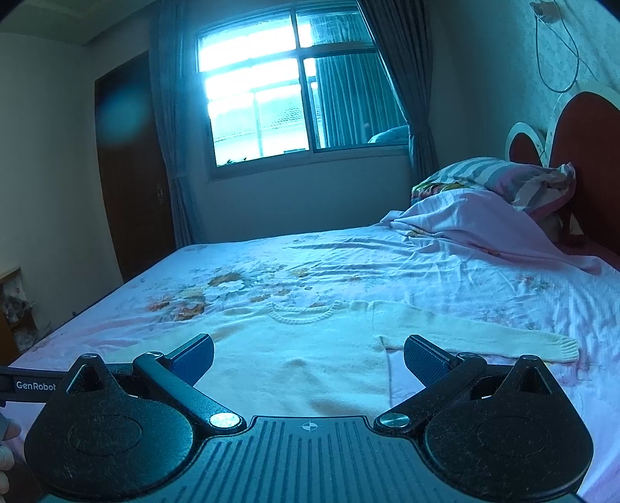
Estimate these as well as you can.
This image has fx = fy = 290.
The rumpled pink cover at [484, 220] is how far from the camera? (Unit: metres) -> 0.834
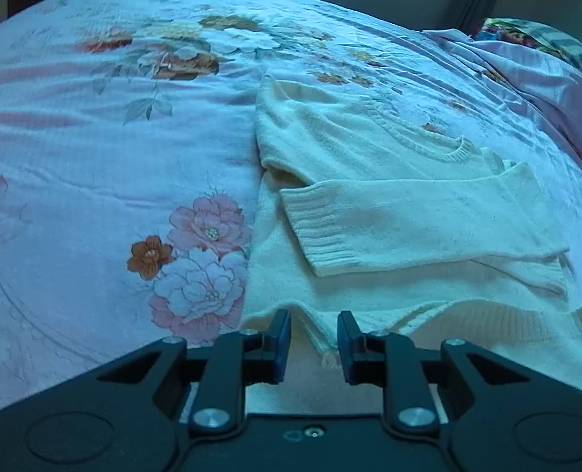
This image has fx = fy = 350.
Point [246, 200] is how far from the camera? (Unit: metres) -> 0.271
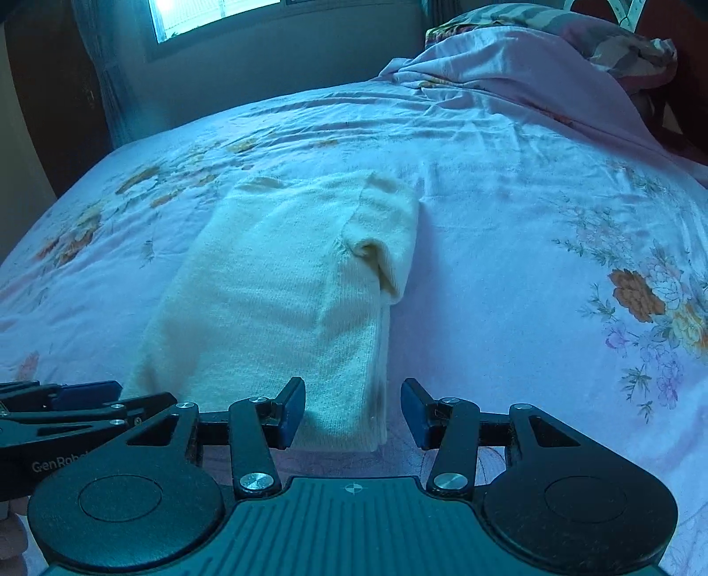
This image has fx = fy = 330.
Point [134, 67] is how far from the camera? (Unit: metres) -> 1.259
